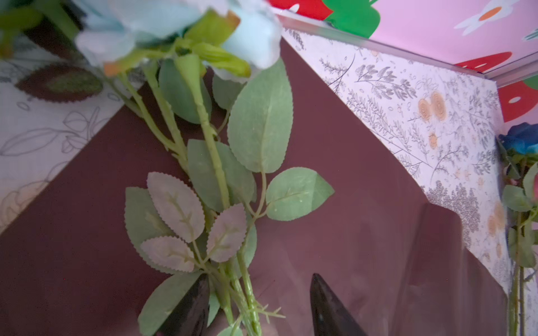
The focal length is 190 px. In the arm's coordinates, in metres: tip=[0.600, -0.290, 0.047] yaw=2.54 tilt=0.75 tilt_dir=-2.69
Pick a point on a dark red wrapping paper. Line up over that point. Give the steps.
Dark red wrapping paper: pixel (380, 242)
Spot straight below the gripper: (250, 276)
Offset right in the image ≈ 0.137 m
Offset up in the image ≈ 0.007 m
Image right, in the arm's axes = (cos(yaw), sin(yaw)) = (cos(2.54), sin(2.54)) = (-0.824, 0.566)
Image up, in the arm's axes = (-sin(yaw), cos(yaw)) = (-0.566, -0.824)
Move = offset right × image right + offset up × image up = 0.137 × (-0.824, 0.566) + 0.007 × (-0.566, -0.824) = (-0.117, 0.072) m
Goal = tip + move = (0.600, -0.290) + (-0.117, 0.072) = (0.483, -0.218) m
Length of the move = √((-0.117)² + 0.072²) = 0.137 m
Lined up before moving (within 0.02 m)? 0.137 ≥ 0.02, so no
